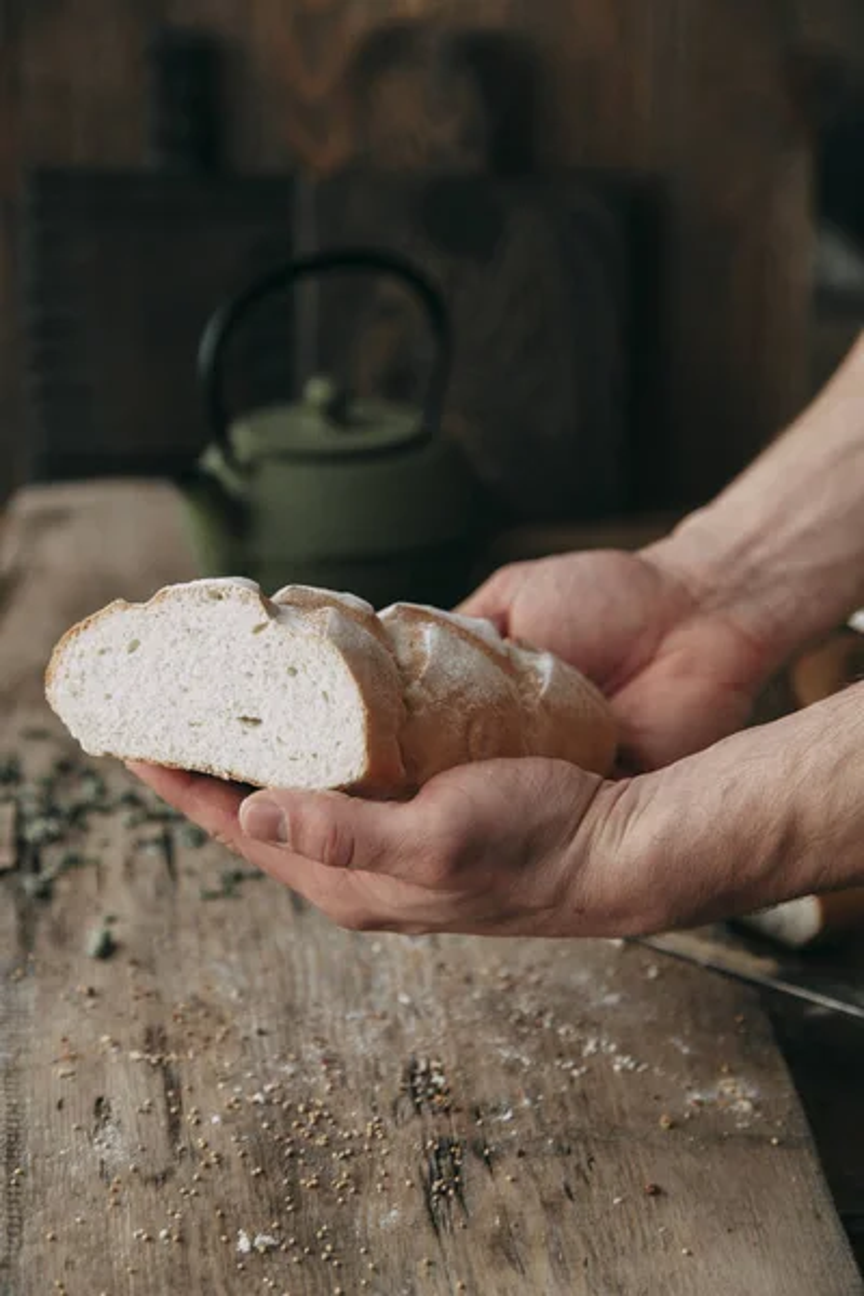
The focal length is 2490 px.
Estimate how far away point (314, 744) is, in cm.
82.0
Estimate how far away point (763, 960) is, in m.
0.897
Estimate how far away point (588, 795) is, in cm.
81.0
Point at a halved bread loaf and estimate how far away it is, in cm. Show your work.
Pixel: (314, 692)
Edge pixels: (50, 670), (612, 718)
Size in pixels = √((612 - 50)² + (718 - 670)²) = 564 px
Physical size ≈ 19.0 cm
Depth = focal length · physical size / size in pixels = 2490 · 19.0 / 564 = 83.9 cm
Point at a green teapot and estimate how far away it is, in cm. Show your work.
Pixel: (335, 469)
Edge pixels: (240, 297), (405, 599)
Size in pixels = √((405 - 240)² + (599 - 297)²) = 344 px
Physical size ≈ 16.2 cm
Depth = focal length · physical size / size in pixels = 2490 · 16.2 / 344 = 117.3 cm
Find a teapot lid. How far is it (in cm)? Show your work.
Pixel: (325, 426)
Edge pixels: (230, 435), (420, 420)
Size in pixels = √((420 - 230)² + (435 - 420)²) = 191 px
Physical size ≈ 9.2 cm
Depth = focal length · physical size / size in pixels = 2490 · 9.2 / 191 = 119.9 cm
